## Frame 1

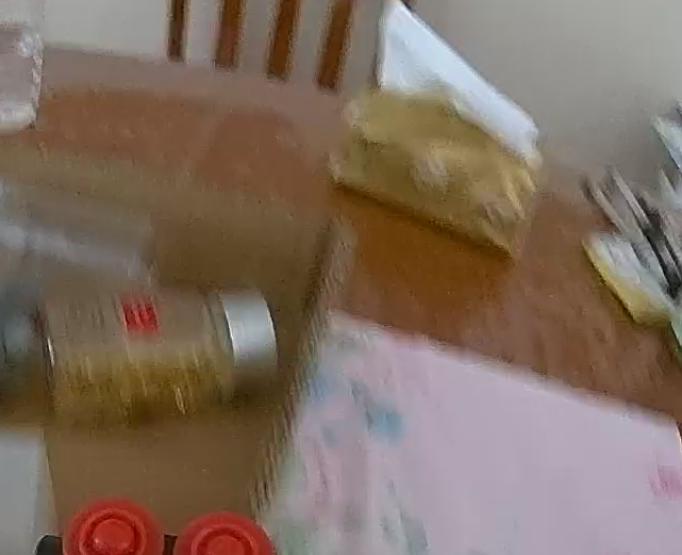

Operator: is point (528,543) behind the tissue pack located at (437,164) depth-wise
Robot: no
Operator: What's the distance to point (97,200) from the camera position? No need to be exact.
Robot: about 368 mm
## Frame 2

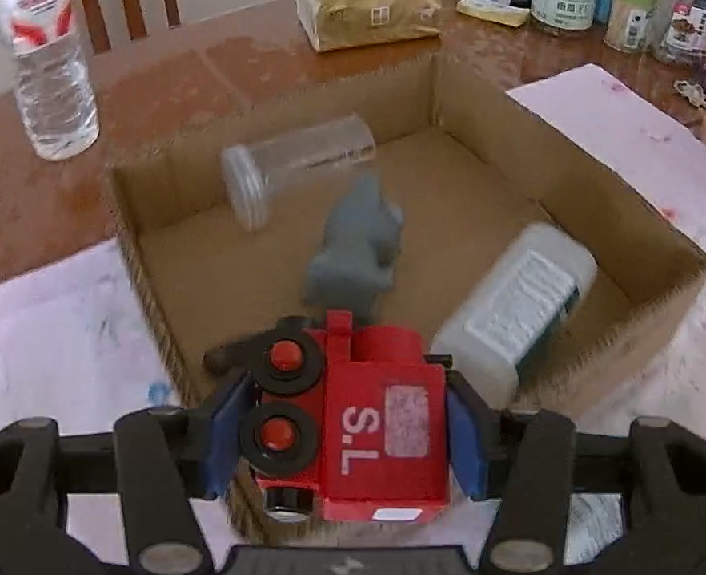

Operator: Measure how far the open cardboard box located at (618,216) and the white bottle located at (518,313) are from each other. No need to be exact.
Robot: about 113 mm
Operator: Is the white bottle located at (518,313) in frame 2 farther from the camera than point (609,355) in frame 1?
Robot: no
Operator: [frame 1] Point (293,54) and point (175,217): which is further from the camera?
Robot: point (293,54)
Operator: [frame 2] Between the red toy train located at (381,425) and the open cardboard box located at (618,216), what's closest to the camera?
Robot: the red toy train
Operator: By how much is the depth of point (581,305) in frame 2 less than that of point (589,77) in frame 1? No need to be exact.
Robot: 942 mm
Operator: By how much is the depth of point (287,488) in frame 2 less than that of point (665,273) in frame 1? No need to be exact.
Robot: 399 mm
